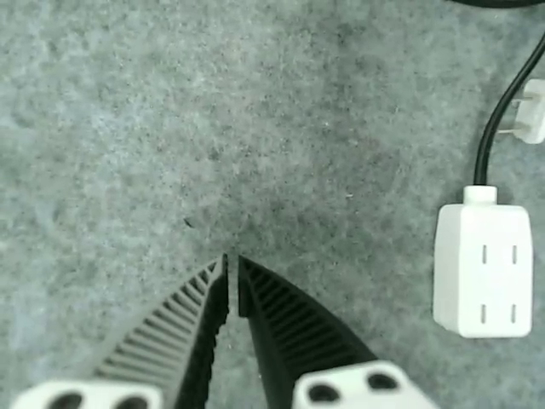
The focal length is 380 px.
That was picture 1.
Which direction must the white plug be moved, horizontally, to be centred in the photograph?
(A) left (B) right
A
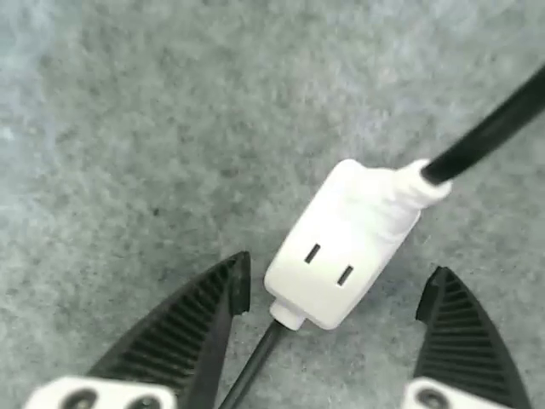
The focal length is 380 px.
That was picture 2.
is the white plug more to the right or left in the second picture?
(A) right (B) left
A
